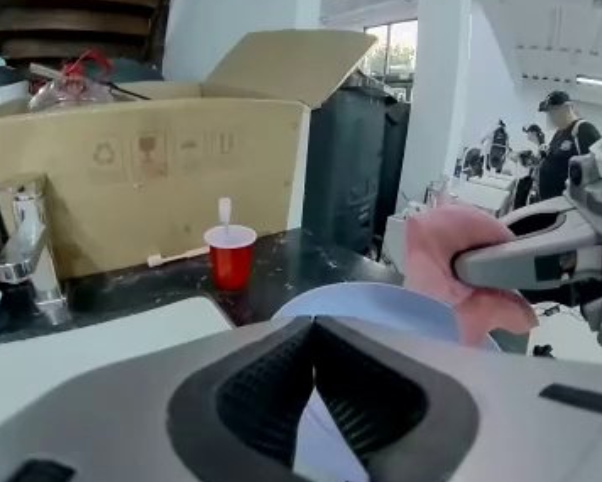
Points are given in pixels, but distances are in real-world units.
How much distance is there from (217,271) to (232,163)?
18.3cm

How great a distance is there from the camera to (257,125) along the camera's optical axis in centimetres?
40.5

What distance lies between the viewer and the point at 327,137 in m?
0.953

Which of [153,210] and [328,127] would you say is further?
[328,127]

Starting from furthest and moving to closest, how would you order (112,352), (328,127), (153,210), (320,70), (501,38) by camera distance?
(501,38), (328,127), (320,70), (153,210), (112,352)

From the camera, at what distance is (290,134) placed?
1.500 feet

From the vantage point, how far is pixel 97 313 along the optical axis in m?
0.293

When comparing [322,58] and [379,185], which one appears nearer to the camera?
[322,58]

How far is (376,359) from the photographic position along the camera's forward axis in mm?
75

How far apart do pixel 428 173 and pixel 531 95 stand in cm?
489.0

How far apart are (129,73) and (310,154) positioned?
38.18 inches

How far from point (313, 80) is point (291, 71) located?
91mm

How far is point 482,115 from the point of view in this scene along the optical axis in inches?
128.35

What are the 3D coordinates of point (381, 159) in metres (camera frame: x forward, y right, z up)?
(1.242, 0.423, 0.418)

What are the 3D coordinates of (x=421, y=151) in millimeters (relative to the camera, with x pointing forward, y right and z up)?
(1212, 648, 464)

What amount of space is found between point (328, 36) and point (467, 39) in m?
1.054

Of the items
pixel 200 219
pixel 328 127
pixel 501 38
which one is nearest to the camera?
pixel 200 219

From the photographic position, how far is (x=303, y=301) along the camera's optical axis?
1.033 ft

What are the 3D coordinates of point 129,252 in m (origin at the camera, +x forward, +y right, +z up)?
(0.381, -0.281, -0.028)

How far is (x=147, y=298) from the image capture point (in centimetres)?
33.8

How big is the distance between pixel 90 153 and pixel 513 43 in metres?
4.807

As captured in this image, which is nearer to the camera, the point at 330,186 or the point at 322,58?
the point at 322,58

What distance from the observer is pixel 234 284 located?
379mm
